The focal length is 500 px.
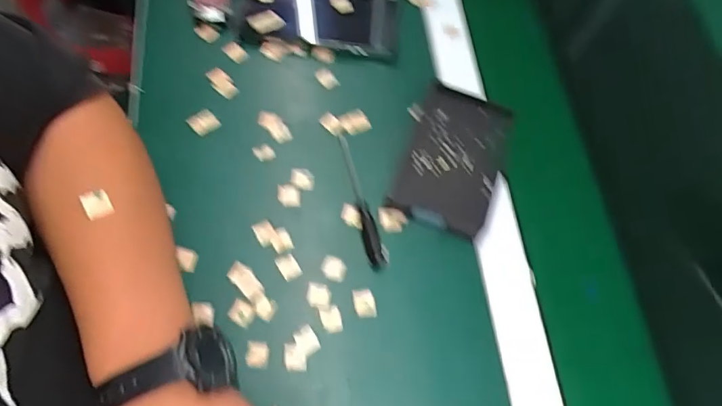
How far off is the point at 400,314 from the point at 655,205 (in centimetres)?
69.2

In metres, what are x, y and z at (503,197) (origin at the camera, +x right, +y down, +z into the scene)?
(0.126, -0.005, 0.442)

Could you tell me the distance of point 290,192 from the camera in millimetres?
445

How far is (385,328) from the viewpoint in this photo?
0.403 meters

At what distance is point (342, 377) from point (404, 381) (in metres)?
0.049

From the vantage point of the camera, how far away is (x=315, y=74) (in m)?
0.505

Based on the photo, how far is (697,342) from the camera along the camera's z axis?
3.218 feet

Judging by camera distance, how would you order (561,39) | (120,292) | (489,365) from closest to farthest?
(120,292) < (489,365) < (561,39)

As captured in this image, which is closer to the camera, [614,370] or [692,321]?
[614,370]

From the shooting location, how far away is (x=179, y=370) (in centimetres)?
29.2

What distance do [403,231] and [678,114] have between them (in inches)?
22.85

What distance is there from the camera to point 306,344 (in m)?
0.393

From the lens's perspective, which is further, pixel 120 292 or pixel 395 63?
pixel 395 63

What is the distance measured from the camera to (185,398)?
0.294 m

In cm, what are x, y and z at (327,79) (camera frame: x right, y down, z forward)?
(-3.3, -12.3, 50.0)

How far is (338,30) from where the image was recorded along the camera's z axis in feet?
1.810

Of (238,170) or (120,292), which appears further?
(238,170)

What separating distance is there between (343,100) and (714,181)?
0.673 metres

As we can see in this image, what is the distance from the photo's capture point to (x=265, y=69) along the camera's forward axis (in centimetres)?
50.2

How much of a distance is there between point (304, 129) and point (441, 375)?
0.254m

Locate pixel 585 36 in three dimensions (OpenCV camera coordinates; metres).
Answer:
(0.519, -0.384, 1.156)

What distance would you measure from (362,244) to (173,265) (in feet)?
0.512

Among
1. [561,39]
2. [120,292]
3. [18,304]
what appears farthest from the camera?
[561,39]
